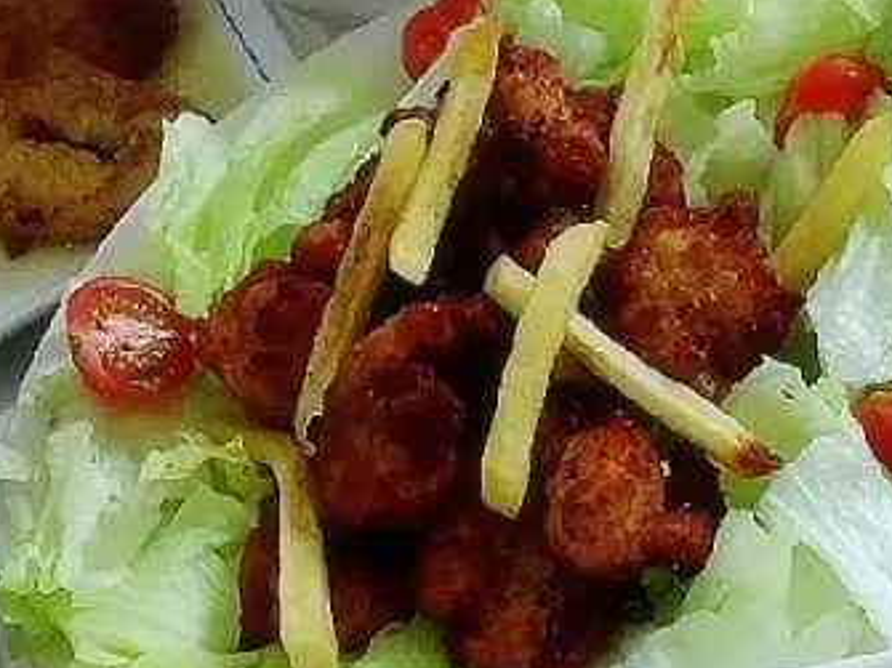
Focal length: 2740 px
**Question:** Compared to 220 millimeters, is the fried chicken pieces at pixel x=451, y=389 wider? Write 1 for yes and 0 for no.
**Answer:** 0

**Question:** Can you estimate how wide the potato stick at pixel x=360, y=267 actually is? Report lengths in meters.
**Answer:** 0.009 meters

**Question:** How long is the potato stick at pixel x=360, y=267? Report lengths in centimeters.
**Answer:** 6.9 centimeters

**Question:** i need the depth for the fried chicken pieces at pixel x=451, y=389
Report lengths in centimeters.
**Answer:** 55.6 centimeters

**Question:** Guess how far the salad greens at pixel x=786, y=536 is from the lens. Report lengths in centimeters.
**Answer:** 53.7 centimeters

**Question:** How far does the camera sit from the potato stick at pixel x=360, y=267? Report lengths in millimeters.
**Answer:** 561 millimeters

